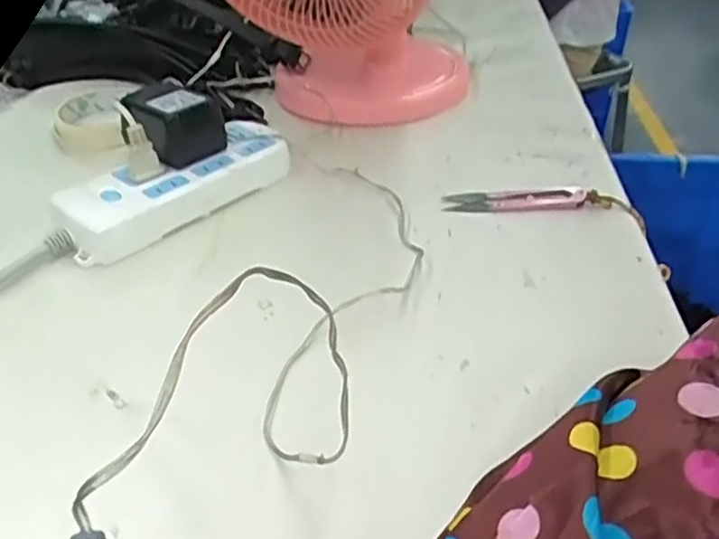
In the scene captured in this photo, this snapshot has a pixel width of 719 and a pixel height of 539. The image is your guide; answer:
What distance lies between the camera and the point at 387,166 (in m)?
0.627

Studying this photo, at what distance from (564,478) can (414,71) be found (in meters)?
0.601

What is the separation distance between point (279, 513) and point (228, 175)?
0.915 feet

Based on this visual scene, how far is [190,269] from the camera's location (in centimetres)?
48.5

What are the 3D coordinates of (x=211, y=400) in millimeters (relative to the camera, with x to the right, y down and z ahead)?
(-80, 71, 378)

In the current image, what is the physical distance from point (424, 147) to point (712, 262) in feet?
2.581

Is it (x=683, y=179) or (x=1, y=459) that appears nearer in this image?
(x=1, y=459)

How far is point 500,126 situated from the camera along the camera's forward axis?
0.616m

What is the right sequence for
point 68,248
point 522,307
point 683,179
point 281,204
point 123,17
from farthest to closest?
point 683,179 > point 123,17 > point 281,204 > point 68,248 > point 522,307

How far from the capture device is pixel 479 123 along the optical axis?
0.629 meters

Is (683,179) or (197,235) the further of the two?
(683,179)

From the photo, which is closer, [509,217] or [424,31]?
[509,217]

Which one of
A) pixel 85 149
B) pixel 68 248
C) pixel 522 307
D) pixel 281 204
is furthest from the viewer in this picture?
pixel 85 149

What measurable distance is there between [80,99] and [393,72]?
0.321 metres

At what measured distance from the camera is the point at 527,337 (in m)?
0.411

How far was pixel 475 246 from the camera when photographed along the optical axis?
0.477 metres

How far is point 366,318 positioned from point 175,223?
172 millimetres

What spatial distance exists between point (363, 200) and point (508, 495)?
1.072ft

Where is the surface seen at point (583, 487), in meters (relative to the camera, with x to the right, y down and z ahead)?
(0.075, 0.073, 0.233)

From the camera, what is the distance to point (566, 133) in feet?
2.022

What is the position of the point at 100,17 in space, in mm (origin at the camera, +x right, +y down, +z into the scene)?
(-278, -270, 744)

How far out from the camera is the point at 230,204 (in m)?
0.534

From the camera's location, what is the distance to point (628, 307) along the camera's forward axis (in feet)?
1.400
